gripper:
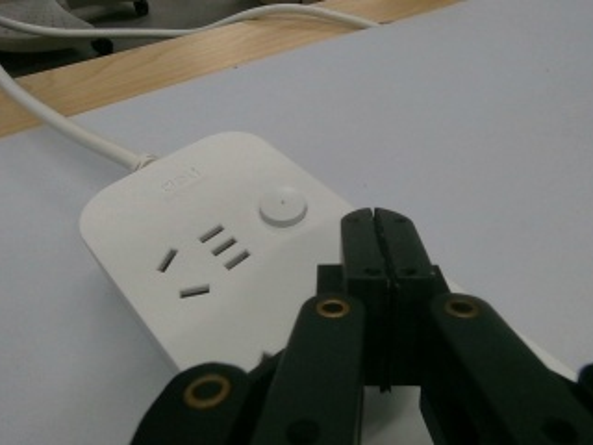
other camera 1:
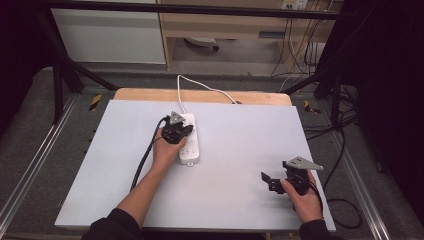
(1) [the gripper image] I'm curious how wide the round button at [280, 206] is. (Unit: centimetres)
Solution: 1.4
